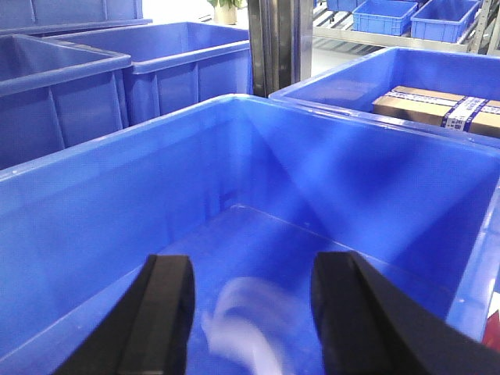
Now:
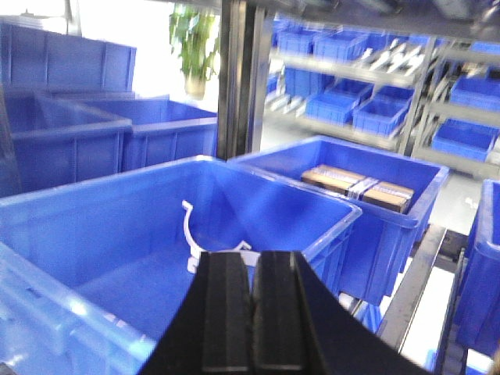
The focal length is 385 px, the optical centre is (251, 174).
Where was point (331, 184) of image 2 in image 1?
[419, 112]
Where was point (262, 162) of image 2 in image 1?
[318, 93]
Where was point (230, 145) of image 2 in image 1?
[270, 73]
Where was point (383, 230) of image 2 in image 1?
out of view
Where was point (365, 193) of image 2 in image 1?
[473, 119]
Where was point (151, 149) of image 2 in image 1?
[166, 90]
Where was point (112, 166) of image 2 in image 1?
[113, 117]
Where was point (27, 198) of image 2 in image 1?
out of view
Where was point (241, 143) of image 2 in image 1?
[285, 68]
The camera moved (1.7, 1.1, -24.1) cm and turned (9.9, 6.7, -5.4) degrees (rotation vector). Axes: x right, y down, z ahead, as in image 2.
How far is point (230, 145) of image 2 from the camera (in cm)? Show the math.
Same point in image 1: (270, 73)
Lens distortion: small
Without the rotation = (270, 73) rotated by (-9.9, -6.7, 5.4) degrees = (231, 142)
Shift in y = 142 − 145 = -3 px, too small to triangulate
Estimated depth ≈ 105.6 cm
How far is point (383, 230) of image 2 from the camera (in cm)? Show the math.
Same point in image 1: out of view, so can't triangulate
Estimated depth ≈ 60.5 cm
